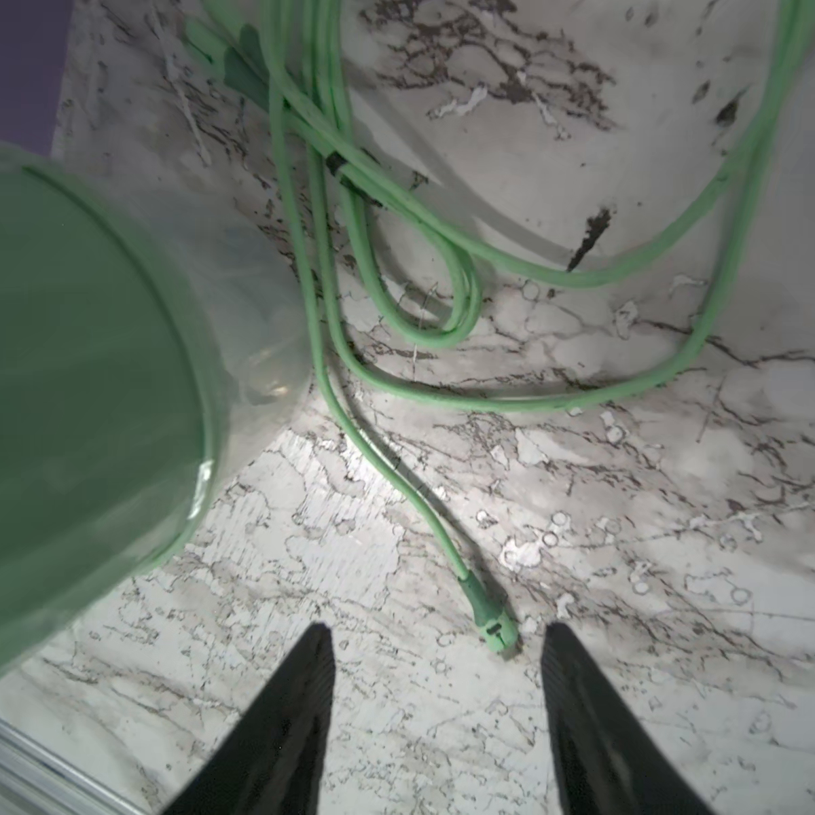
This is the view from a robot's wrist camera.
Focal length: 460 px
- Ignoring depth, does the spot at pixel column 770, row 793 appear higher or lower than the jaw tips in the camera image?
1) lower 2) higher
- 1
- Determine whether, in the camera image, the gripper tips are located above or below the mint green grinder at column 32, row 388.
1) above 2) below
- 2
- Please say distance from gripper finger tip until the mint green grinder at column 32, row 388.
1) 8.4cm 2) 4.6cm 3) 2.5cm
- 1
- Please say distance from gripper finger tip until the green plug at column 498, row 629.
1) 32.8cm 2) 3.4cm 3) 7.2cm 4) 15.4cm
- 3
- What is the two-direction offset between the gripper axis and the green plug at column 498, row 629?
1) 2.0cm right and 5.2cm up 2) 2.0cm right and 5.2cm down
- 2
